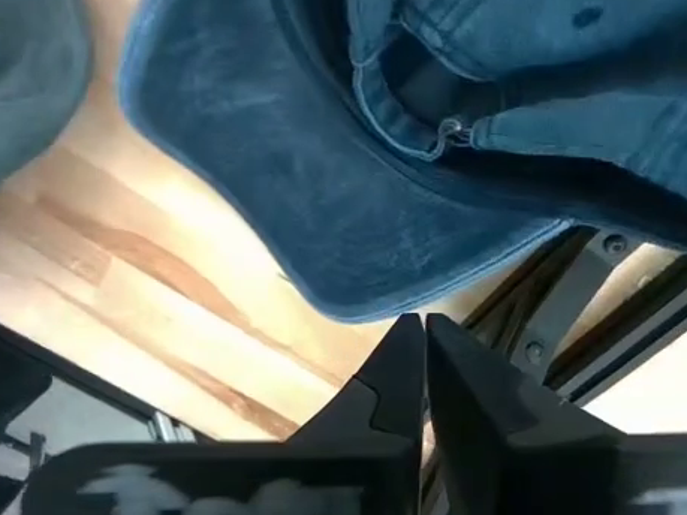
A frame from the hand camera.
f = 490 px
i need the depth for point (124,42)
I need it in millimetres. 218 millimetres
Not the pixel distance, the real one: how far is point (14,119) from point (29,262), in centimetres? 11.6 centimetres
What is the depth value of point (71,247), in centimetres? 28.3 centimetres
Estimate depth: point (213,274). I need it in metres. 0.276 metres
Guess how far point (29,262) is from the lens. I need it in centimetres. 29.4 centimetres
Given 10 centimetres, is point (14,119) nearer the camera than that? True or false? False
